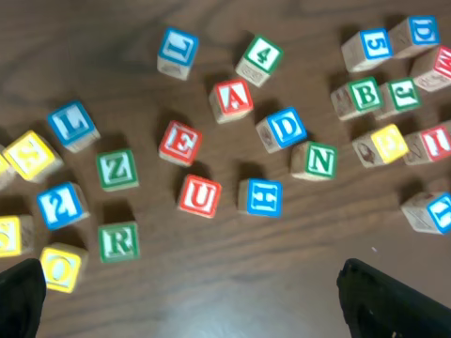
Q1. right shift needed to reach the yellow block at (388, 140)?
A1. yep

Q2. Relative to my gripper, is the blue-bordered wooden cube at (70, 122) on the left or the right? Reply in plain English.
A2. Left, judging by the image.

Q3. From the camera, how far is the blue-bordered wooden cube at (70, 122)? Reply in plain English.
A3. Maybe 10.0 inches.

